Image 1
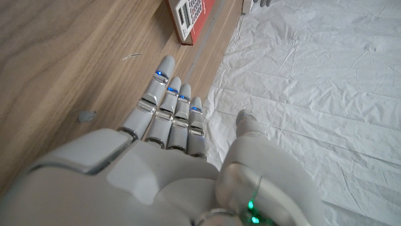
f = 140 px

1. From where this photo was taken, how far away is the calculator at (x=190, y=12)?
9.8 in, roughly.
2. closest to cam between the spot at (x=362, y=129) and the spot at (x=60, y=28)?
It looks like the spot at (x=60, y=28) is nearer.
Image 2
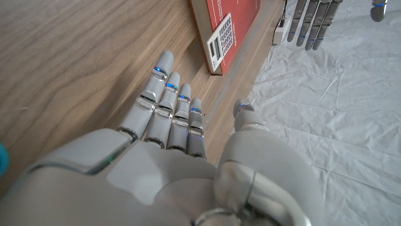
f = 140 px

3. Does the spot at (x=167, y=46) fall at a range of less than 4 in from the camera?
no
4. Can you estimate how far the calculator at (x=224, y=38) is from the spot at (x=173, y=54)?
Approximately 3.9 in.
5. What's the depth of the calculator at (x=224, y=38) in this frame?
10.1 in or so.
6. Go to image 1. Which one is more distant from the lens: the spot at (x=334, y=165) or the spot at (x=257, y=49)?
I'd go with the spot at (x=257, y=49).
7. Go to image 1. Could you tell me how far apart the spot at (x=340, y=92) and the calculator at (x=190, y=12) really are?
Approximately 28.0 in.
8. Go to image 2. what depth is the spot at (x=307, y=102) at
23.7 in from the camera.
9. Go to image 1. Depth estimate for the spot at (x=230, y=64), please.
It's about 28.5 in away.
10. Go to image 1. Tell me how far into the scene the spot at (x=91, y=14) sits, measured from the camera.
Looks like 6.1 in.
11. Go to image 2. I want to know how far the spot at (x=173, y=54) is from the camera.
Around 9.0 in.
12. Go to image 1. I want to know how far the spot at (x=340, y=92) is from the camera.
Depth: 23.3 in.
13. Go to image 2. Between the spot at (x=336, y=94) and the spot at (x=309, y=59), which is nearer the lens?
Closer: the spot at (x=336, y=94)
